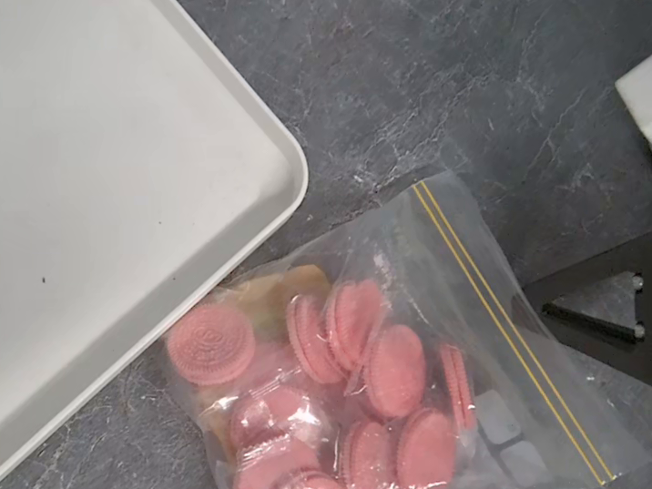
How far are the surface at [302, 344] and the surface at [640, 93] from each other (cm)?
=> 18.4
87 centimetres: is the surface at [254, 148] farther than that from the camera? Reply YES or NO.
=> NO
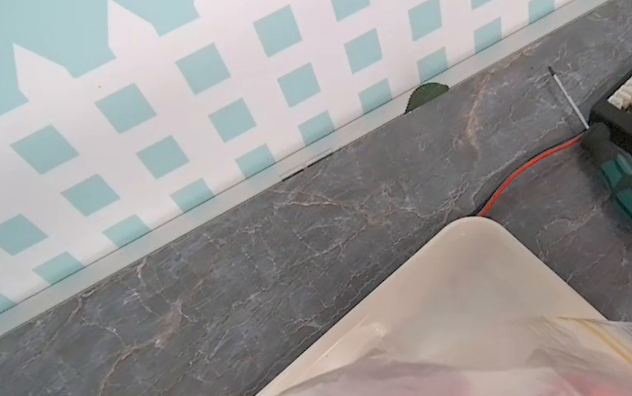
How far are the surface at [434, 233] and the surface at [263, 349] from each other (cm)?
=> 14.5
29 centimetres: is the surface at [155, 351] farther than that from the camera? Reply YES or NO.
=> YES
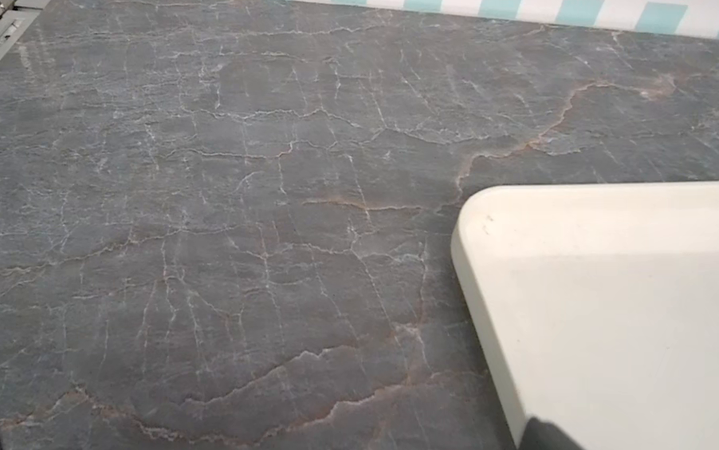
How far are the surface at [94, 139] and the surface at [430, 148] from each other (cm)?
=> 18.7
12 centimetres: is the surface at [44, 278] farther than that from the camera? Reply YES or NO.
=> YES
